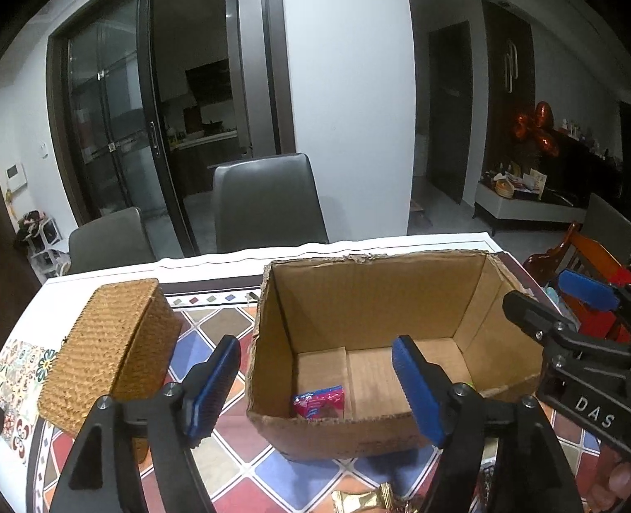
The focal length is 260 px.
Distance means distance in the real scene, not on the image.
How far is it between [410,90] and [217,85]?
2707 mm

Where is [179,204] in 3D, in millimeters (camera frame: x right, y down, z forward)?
(-809, -318, 1347)

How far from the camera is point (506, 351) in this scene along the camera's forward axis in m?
0.189

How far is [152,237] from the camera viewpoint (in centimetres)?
147.7

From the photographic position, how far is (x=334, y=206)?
4.350 feet

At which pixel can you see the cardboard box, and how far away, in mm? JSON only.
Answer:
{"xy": [372, 305], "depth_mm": 261}

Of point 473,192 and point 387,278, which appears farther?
point 473,192

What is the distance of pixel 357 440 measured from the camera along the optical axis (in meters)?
0.136

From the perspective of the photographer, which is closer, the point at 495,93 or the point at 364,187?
the point at 364,187

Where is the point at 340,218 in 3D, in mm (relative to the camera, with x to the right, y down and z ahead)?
(135, -208, 1367)

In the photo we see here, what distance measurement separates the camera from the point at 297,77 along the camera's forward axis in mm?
935

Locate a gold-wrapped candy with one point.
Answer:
(362,501)

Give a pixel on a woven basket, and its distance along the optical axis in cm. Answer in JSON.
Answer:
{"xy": [108, 355], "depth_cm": 21.0}

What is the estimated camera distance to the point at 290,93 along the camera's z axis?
3.217 feet

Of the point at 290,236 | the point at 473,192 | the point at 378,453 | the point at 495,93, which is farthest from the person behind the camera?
the point at 473,192

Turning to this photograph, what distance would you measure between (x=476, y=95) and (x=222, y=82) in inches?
114.36

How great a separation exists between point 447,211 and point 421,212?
0.819 metres

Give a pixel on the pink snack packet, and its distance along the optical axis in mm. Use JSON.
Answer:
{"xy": [319, 401], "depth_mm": 244}

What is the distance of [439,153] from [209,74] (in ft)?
10.123

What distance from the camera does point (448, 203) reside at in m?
2.526

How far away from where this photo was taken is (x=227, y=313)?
0.392 meters
